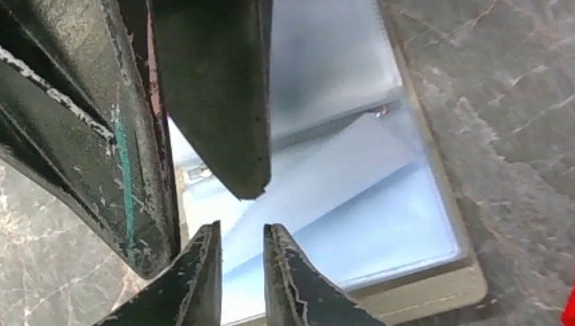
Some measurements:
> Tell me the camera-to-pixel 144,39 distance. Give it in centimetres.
12.1 cm
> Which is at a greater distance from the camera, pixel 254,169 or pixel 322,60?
Pixel 322,60
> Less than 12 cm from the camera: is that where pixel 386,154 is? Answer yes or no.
No
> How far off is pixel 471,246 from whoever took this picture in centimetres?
21.3 cm
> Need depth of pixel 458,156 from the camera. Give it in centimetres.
21.9 cm
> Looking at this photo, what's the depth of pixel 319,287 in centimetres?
9.9 cm
